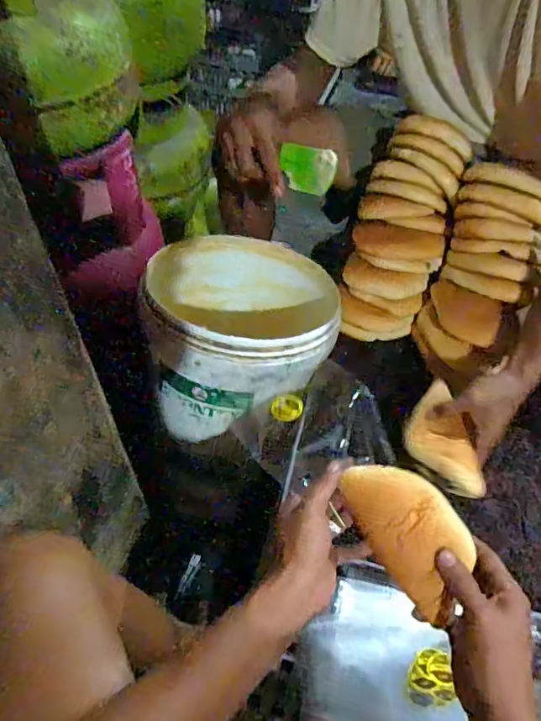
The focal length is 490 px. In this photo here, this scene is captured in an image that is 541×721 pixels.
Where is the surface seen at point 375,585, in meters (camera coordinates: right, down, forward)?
(0.126, 0.269, 0.585)

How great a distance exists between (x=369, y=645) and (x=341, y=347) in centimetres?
44.1

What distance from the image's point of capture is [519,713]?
1.165ft

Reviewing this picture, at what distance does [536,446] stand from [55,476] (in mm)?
619

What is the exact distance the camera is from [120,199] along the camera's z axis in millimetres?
688

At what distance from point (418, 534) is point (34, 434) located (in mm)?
352

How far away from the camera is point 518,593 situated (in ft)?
1.34

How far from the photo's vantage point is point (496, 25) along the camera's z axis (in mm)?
662

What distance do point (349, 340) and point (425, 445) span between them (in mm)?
262

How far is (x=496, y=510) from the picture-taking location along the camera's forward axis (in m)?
0.66

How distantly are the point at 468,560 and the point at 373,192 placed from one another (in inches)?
22.10

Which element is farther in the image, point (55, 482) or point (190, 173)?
point (190, 173)

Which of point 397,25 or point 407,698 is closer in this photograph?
point 407,698

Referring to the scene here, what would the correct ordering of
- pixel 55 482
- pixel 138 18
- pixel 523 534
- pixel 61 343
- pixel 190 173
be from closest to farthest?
pixel 61 343 < pixel 55 482 < pixel 523 534 < pixel 138 18 < pixel 190 173

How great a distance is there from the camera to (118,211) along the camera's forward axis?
697 millimetres

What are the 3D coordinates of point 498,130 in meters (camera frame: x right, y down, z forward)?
(0.349, -0.352, 0.748)

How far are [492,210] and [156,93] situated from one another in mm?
558

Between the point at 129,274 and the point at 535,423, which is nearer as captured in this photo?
the point at 535,423

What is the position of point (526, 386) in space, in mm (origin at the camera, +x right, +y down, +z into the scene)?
(314, 33, 601)

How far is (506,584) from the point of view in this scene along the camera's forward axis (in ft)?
1.35

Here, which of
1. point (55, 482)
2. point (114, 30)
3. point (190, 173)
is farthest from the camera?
point (190, 173)

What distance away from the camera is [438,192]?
29.46 inches

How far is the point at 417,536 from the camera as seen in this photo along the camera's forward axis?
17.15 inches
